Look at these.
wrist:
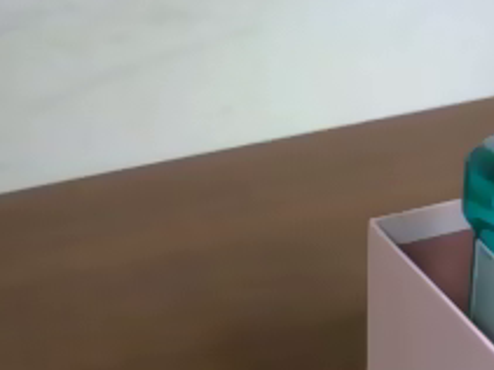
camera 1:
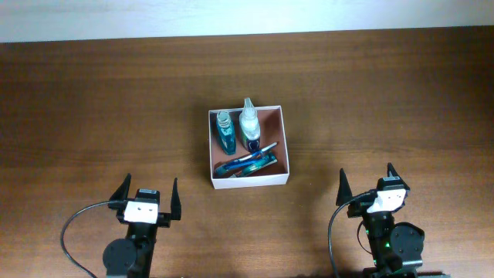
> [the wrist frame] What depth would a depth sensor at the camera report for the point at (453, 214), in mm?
330 mm
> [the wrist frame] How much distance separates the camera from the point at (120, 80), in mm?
589 mm
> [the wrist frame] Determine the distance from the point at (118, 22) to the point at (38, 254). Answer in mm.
186 mm
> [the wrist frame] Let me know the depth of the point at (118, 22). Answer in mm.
572 mm
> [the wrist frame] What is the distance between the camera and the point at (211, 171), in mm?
601 mm
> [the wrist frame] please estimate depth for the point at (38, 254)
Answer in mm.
506 mm
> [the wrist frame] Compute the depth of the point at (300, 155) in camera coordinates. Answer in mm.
613 mm
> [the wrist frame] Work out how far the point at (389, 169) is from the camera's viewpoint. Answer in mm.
578 mm
